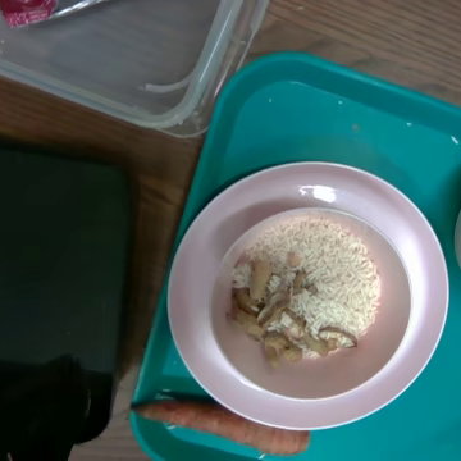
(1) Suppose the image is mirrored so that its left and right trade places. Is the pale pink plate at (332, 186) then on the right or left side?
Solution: Left
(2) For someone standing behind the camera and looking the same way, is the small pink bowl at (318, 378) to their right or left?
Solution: Right
